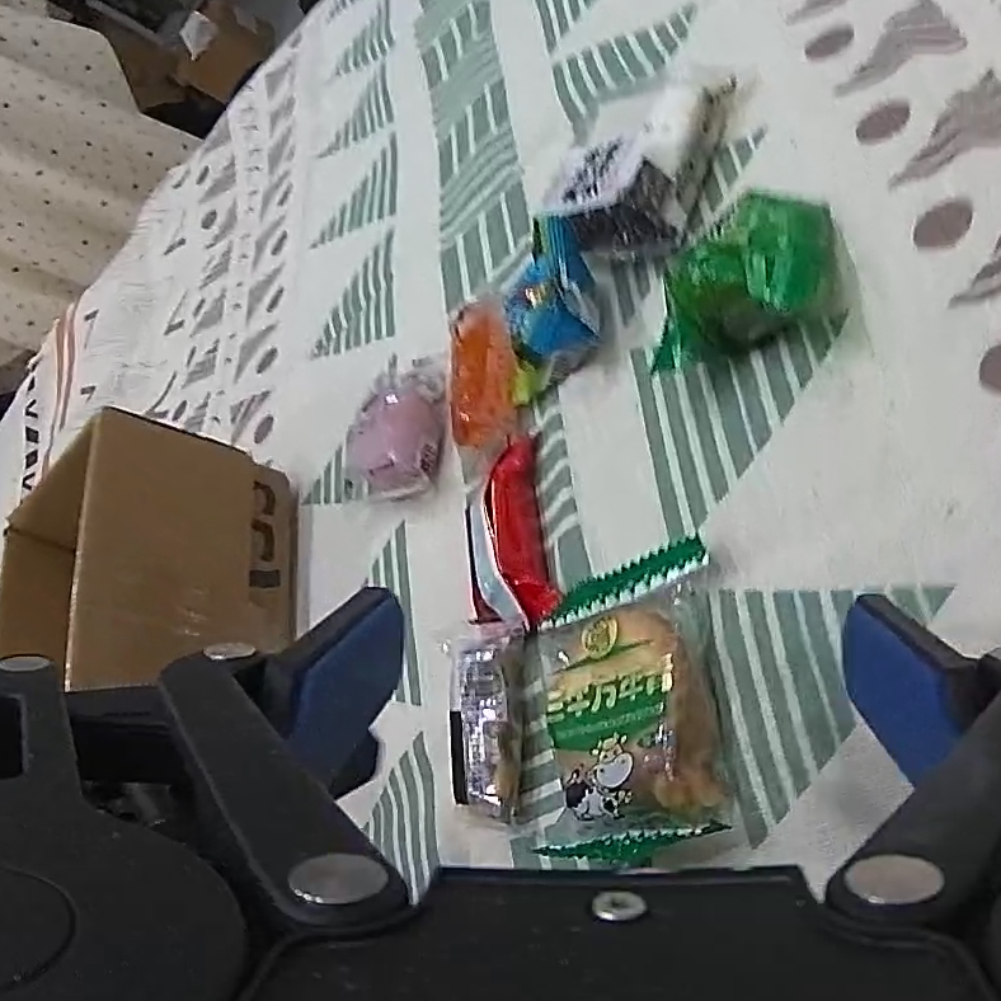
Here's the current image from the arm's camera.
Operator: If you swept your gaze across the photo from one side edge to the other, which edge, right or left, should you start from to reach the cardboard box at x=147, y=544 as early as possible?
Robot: left
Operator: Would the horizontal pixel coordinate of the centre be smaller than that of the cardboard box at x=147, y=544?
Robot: no
